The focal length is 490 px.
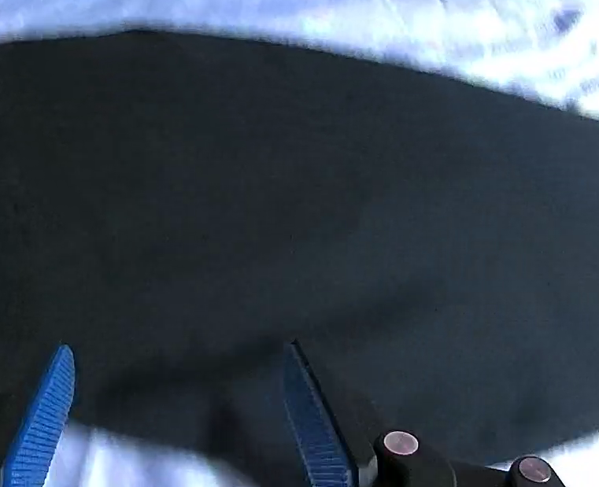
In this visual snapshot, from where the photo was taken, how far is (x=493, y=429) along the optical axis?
9.55 inches

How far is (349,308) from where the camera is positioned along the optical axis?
0.258 meters

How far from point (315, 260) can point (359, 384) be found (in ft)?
0.234

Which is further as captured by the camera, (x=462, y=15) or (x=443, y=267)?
(x=462, y=15)

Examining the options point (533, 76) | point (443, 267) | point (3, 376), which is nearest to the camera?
point (3, 376)

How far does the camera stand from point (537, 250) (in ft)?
0.975

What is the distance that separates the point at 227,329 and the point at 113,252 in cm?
7.8

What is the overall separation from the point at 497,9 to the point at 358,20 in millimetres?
154

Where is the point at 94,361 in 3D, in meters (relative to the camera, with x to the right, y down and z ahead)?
(-0.098, 0.060, 0.218)

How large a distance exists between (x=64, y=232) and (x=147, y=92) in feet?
0.345

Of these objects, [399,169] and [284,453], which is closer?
[284,453]

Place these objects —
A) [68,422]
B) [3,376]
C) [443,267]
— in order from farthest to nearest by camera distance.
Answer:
[443,267] → [68,422] → [3,376]

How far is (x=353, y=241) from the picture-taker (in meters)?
0.276

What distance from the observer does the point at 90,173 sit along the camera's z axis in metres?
0.269

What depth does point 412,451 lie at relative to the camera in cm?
7.9

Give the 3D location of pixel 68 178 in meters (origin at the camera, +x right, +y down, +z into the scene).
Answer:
(-0.138, -0.039, 0.266)

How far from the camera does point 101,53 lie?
0.290 m

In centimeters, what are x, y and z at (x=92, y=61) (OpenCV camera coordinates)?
(-13.5, -12.4, 28.8)

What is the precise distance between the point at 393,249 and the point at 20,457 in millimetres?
236

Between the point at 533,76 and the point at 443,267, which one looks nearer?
the point at 443,267

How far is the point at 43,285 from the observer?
0.780 feet

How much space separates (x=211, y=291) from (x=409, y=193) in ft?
0.443

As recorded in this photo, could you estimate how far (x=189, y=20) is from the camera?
1.135ft
